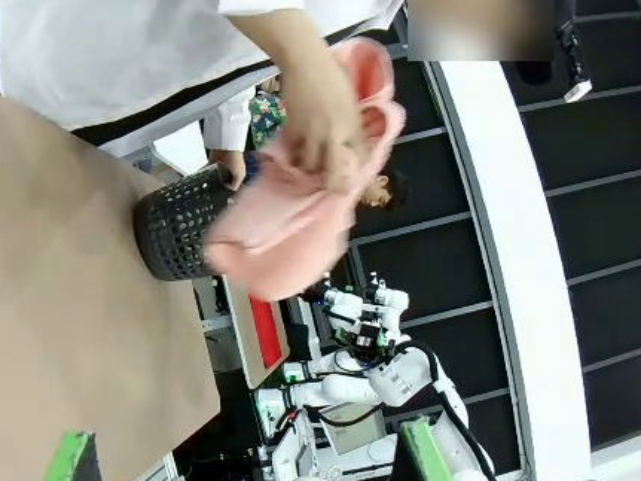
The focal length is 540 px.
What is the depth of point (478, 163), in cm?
431.2
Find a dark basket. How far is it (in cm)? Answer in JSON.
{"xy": [173, 218], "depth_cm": 104.1}
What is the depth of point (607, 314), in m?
4.075
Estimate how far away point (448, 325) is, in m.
4.642
